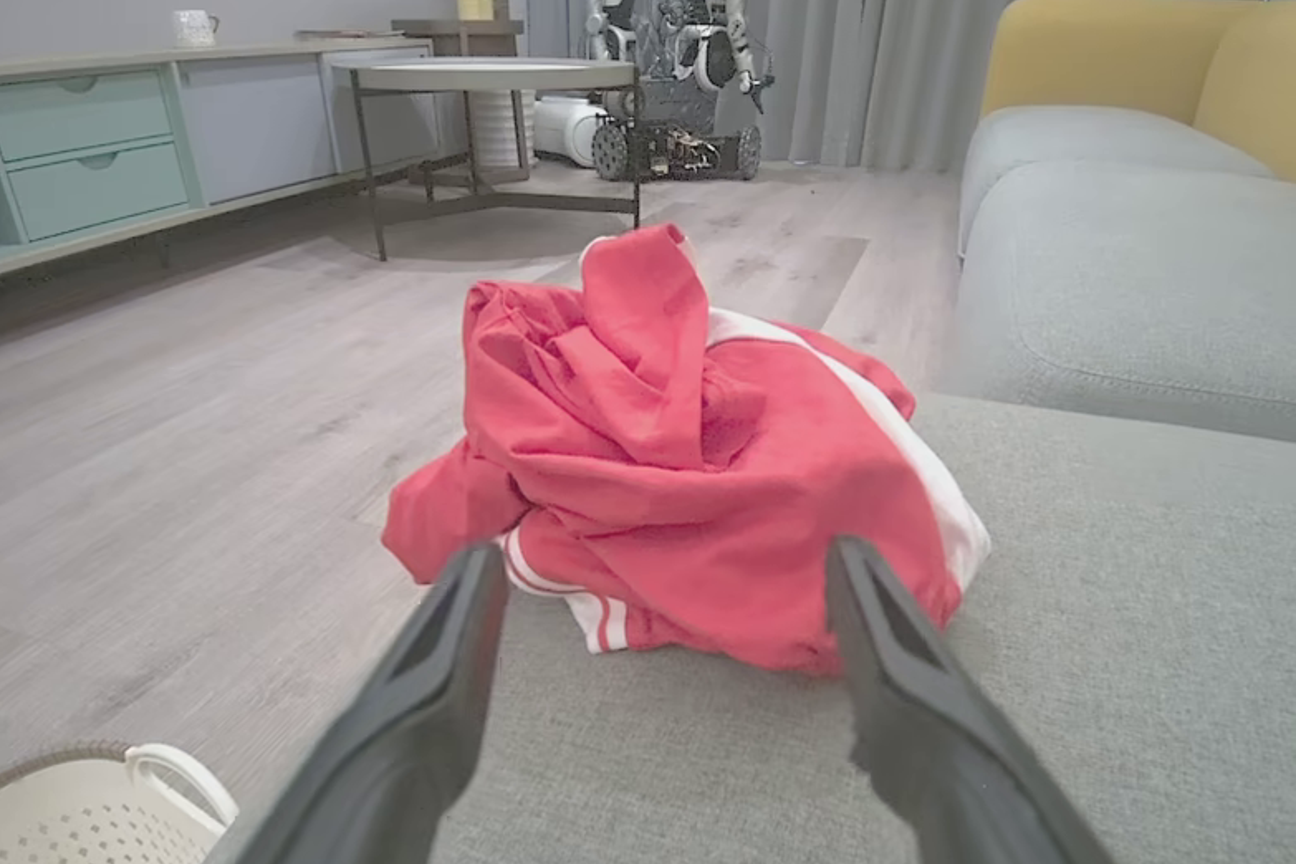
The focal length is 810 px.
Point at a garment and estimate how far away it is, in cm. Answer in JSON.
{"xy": [692, 439], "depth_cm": 25.7}
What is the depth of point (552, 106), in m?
3.422
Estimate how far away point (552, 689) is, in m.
0.290
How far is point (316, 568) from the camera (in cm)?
95.9
